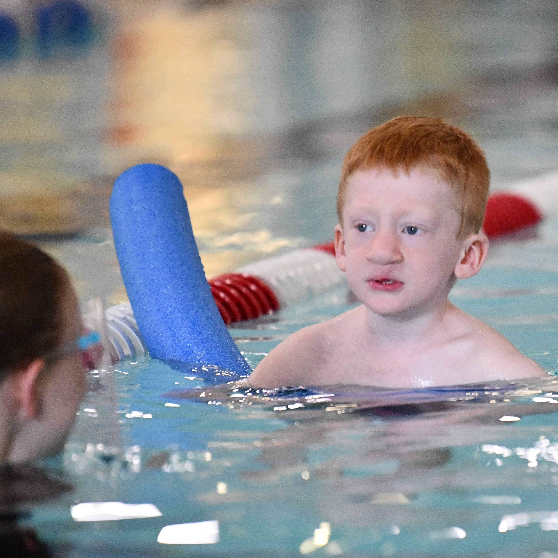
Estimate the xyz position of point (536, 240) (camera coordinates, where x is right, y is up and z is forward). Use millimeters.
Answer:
(1006, 151, 9490)

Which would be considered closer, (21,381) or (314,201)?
(21,381)

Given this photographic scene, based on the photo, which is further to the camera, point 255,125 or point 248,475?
point 255,125

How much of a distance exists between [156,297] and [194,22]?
2470 centimetres

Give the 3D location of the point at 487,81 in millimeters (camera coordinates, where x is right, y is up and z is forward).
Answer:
(1610, 1530, 18820)

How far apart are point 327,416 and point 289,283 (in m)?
2.94

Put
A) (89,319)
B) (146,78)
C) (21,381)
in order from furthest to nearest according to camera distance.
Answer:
(146,78) > (89,319) > (21,381)

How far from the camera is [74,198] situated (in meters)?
11.5

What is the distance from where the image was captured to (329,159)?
13.0 metres

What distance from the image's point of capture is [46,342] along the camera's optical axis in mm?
3848

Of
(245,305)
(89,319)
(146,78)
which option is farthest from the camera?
(146,78)

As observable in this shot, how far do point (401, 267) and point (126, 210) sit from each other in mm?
1193

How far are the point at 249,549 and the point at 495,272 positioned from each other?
478cm

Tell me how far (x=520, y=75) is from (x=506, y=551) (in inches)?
619

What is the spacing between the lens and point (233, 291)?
7443mm

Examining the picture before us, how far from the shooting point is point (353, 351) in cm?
553

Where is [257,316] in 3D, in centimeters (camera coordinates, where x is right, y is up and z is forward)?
(-7, -12, 751)

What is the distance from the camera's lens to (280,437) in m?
4.71

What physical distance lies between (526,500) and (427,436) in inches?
23.1

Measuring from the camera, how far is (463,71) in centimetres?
1987

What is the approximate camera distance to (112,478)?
4326 millimetres

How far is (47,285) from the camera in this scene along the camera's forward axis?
12.5 feet

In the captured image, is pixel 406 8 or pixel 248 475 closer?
pixel 248 475
